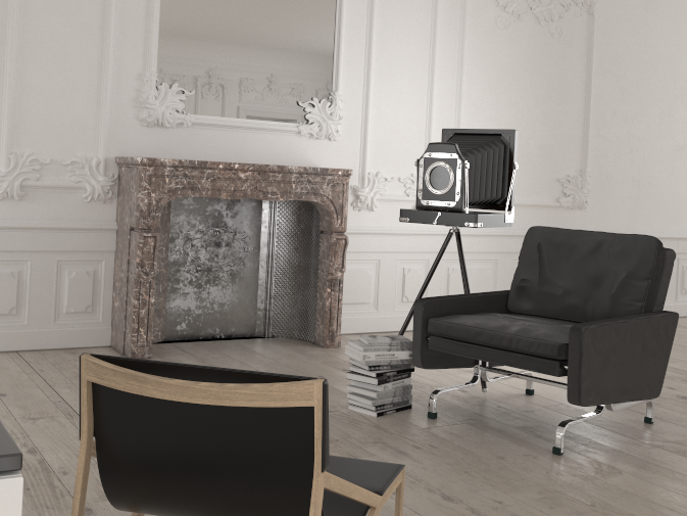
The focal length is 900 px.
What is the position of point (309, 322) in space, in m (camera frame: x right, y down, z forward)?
(-0.24, 0.45, 6.50)

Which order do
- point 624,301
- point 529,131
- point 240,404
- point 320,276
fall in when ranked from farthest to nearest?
point 529,131 → point 320,276 → point 624,301 → point 240,404

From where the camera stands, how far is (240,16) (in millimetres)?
6219

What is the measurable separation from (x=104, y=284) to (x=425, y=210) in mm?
2197

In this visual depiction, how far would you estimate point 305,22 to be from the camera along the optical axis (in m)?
6.47

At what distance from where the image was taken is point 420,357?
4578mm

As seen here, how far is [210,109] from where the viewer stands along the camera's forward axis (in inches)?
244

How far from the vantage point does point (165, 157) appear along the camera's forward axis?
19.9ft

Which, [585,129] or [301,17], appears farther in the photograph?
[585,129]

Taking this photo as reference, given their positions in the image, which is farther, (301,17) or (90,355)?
(301,17)

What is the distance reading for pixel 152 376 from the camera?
1875 mm

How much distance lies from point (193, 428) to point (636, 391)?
2.92 m

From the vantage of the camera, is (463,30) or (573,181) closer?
(463,30)

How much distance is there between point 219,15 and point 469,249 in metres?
2.77

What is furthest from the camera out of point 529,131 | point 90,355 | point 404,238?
point 529,131

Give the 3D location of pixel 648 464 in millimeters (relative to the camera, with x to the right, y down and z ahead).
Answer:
(1330, 894, 3991)

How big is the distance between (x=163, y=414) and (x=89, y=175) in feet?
13.5

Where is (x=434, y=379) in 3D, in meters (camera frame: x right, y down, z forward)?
(0.55, 0.72, 5.48)

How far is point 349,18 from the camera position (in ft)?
21.8

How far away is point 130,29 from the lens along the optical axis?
5850 mm

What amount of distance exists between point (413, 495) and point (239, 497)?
1.62 m

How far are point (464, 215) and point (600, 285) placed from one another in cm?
85

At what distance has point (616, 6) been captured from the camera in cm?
799
